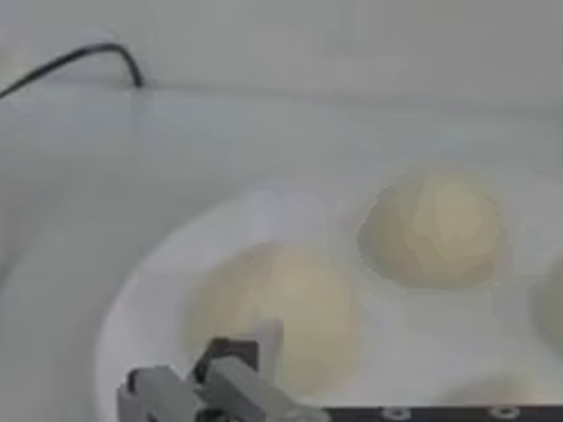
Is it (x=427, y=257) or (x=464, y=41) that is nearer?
(x=427, y=257)

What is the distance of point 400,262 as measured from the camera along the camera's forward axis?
0.42 m

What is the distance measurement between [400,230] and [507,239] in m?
0.07

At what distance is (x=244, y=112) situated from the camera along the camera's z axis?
634mm

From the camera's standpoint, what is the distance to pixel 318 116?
0.62m

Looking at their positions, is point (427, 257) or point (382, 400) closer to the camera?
point (382, 400)

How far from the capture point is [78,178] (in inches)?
21.03

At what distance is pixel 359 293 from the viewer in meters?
0.40

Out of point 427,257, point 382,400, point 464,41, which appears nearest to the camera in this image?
point 382,400

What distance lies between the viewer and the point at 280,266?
370mm

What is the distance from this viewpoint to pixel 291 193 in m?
0.46

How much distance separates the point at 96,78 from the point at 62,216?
9.25 inches

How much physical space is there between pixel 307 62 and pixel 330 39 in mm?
29

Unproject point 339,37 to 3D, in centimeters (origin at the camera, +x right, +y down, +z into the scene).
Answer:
(5.1, -15.0, 63.9)

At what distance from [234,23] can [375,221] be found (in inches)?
10.91

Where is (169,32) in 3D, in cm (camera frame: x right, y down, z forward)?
(-9.4, -15.4, 66.0)

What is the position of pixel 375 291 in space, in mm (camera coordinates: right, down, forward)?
(51, 43, 402)

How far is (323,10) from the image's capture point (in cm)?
63.0

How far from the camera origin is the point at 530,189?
0.48 metres

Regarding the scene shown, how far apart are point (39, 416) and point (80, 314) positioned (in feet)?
0.23

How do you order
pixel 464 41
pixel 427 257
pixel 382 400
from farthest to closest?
1. pixel 464 41
2. pixel 427 257
3. pixel 382 400

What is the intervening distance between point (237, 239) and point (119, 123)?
0.23m
